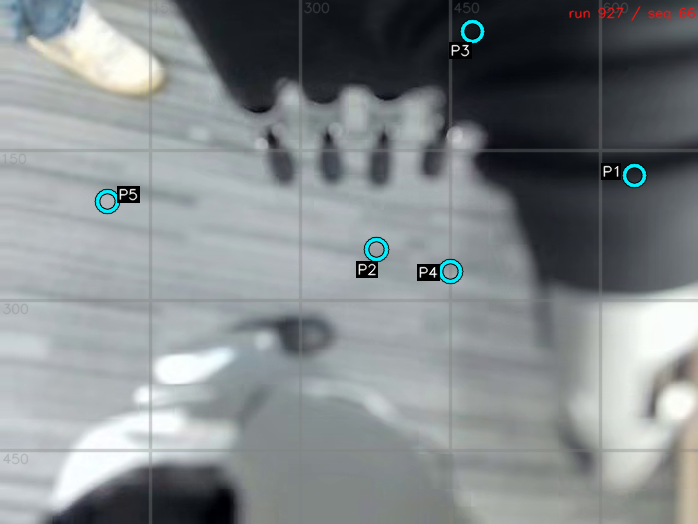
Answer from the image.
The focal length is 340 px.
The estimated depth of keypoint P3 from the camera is 3.1 inches.
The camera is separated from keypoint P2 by 25.3 inches.
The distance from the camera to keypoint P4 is 26.0 inches.
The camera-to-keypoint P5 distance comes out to 23.7 inches.
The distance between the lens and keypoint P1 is 3.2 inches.
